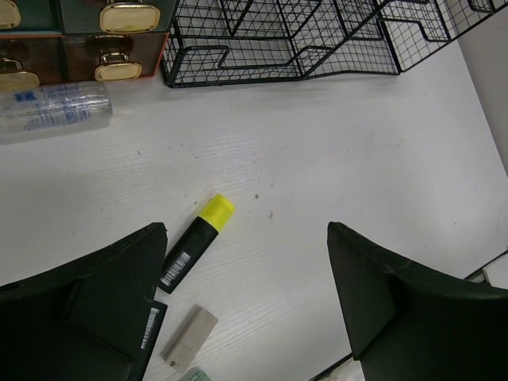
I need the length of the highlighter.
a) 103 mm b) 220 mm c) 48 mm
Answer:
a
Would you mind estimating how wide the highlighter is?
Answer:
26 mm
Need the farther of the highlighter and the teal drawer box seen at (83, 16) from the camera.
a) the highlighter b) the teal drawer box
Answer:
a
